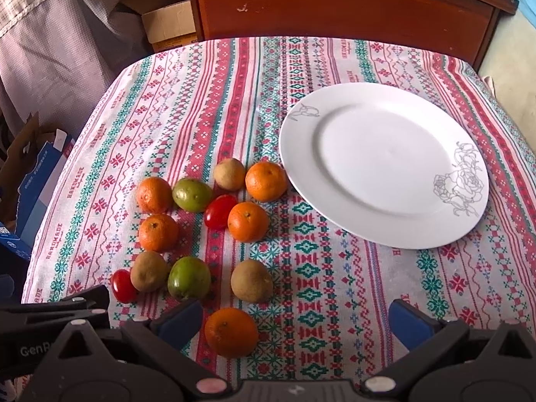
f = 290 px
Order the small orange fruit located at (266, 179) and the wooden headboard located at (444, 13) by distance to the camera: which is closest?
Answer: Going with the small orange fruit.
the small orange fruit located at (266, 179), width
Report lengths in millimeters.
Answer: Approximately 33 mm.
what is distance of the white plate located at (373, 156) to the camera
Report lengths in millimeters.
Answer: Approximately 252 mm.
